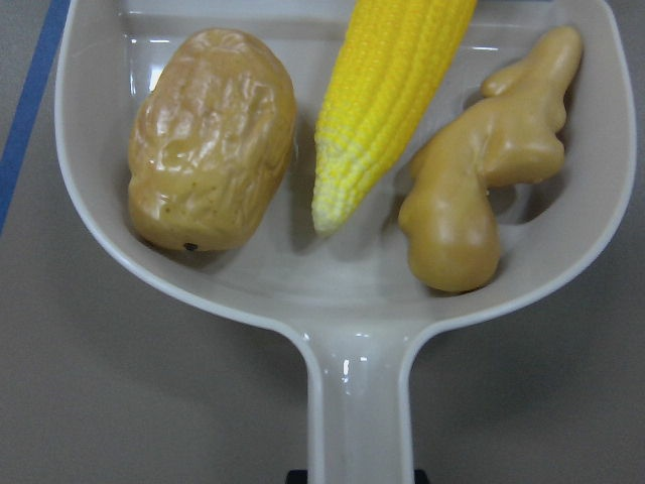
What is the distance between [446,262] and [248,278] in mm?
83

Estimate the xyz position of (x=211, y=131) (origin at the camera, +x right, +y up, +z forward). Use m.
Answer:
(-0.040, 0.040, 0.166)

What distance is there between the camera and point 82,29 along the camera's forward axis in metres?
0.188

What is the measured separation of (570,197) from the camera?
0.636ft

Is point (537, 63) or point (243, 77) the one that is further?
point (537, 63)

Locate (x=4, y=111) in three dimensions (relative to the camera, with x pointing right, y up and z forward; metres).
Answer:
(-0.151, 0.063, 0.221)

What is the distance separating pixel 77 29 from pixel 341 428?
0.588ft

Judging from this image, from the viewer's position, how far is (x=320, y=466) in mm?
141

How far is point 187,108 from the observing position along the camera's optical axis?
0.551 feet

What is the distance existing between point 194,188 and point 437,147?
0.098 m

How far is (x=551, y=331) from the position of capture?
215mm

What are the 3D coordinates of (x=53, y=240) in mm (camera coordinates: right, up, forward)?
(-122, 2, 212)

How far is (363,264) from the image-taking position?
8.07 inches

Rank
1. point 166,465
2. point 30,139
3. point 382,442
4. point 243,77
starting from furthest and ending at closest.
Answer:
point 30,139, point 166,465, point 243,77, point 382,442

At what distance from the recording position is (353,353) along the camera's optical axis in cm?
15.2

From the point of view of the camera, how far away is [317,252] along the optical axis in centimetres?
20.6

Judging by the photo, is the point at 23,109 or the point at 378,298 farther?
the point at 23,109

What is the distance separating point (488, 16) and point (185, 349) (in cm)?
21.2

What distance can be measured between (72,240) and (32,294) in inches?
1.14

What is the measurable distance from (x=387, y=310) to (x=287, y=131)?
80 mm

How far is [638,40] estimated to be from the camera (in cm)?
24.2

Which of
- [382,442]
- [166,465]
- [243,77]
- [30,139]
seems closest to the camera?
[382,442]

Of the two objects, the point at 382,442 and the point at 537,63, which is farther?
the point at 537,63
